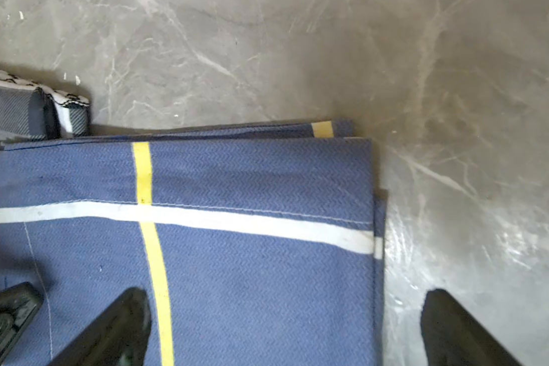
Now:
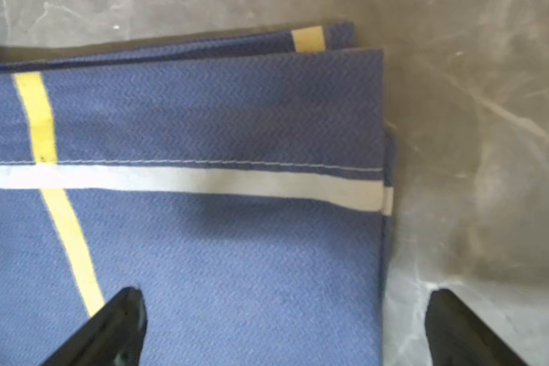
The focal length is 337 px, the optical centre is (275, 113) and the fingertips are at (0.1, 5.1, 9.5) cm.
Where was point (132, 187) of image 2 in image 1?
[199, 225]
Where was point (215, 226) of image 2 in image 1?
[255, 259]
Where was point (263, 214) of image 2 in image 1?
[289, 252]
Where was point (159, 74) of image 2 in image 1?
[224, 147]
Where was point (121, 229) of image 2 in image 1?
[189, 256]
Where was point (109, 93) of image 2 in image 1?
[190, 158]
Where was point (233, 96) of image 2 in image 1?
[271, 165]
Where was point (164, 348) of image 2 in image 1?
[210, 361]
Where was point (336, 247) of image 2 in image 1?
[341, 281]
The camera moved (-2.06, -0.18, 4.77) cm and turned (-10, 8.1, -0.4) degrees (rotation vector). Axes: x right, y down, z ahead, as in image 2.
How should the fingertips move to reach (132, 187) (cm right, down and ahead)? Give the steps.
Same point in image 1: (199, 225)
Lens distortion: small, but non-square pixels can throw off triangulation
Depth by eye ~ 11.4 cm
Right of the camera ~ -4.9 cm
Down from the camera ~ 2.3 cm
Offset = (right, down, depth) - fingertips = (-4.9, 2.3, 11.4) - (0.1, 5.1, 9.5) = (-5.0, -2.8, 1.9) cm
If I closed now, would that point be between the fingertips? no
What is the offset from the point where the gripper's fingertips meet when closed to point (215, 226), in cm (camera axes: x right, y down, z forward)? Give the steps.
Same point in image 1: (255, 259)
Lens distortion: small, but non-square pixels can throw off triangulation
Depth by eye ~ 11.2 cm
Right of the camera ~ -2.0 cm
Down from the camera ~ 3.5 cm
Offset = (right, down, depth) - fingertips = (-2.0, 3.5, 11.2) - (0.1, 5.1, 9.5) = (-2.1, -1.6, 1.7) cm
If I closed now, would that point be between the fingertips? no
